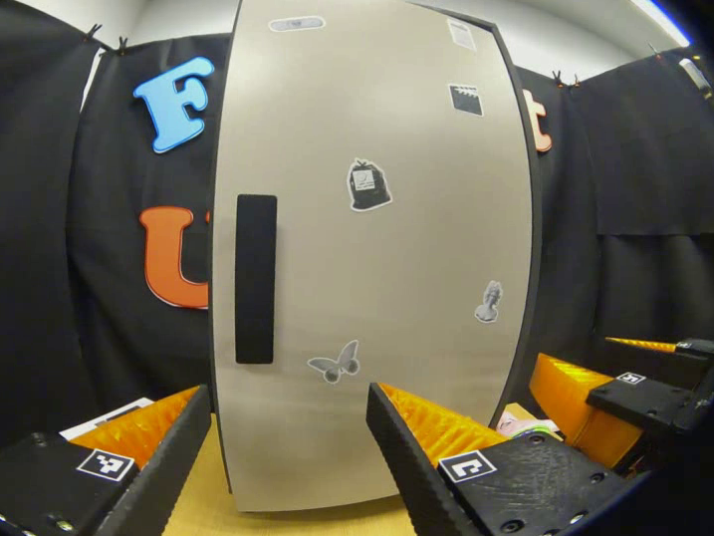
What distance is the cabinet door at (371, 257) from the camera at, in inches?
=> Approximately 11.8 in.
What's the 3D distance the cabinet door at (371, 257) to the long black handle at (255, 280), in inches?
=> Around 4.4 in, point to point.
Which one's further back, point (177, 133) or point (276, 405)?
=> I'd go with point (177, 133).
